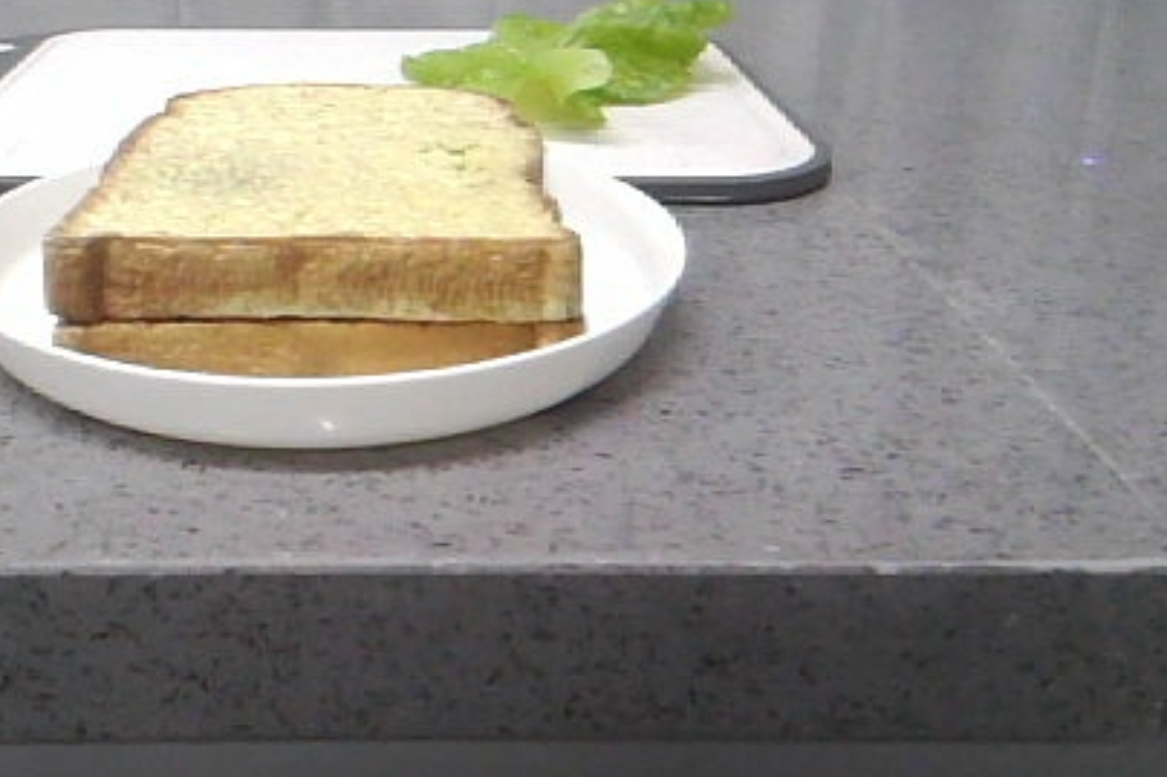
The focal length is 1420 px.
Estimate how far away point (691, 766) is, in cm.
30.2
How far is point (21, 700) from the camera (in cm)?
26.9
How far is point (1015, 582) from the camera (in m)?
0.26
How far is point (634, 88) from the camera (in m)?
0.55
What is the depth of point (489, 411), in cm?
29.3
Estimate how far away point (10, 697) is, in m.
0.27
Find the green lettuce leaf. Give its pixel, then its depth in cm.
(636, 44), 54.7 cm
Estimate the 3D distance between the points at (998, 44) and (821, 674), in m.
0.74
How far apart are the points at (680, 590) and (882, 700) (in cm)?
4.7
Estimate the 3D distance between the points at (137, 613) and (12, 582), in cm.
2.3
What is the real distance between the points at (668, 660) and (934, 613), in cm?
4.9
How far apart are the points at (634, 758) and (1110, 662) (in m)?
0.09
